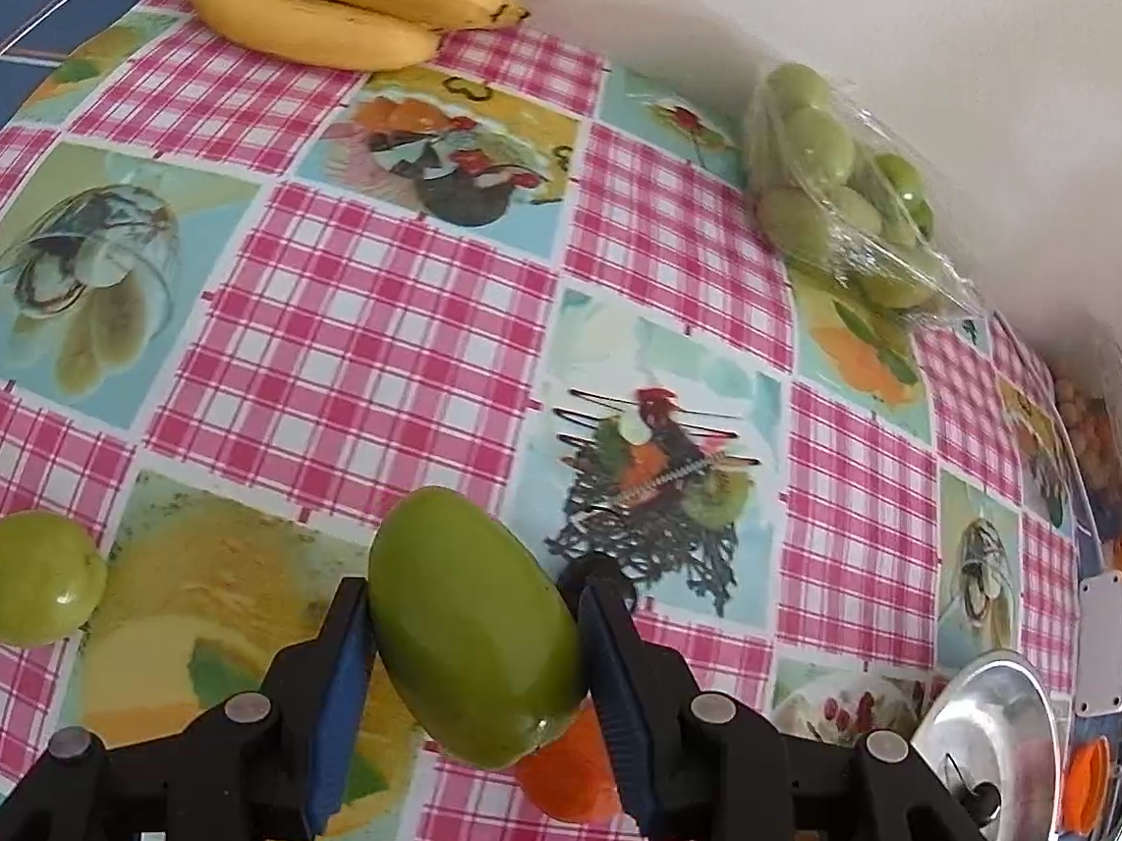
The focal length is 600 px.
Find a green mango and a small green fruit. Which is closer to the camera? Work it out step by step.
Green mango: pixel (477, 637), depth: about 9.6 cm
Small green fruit: pixel (30, 584), depth: about 12.9 cm
Depths: 9.6 < 12.9
Closer to the camera: green mango
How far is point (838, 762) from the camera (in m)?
0.064
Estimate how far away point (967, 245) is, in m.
0.346
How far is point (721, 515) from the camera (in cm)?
22.6
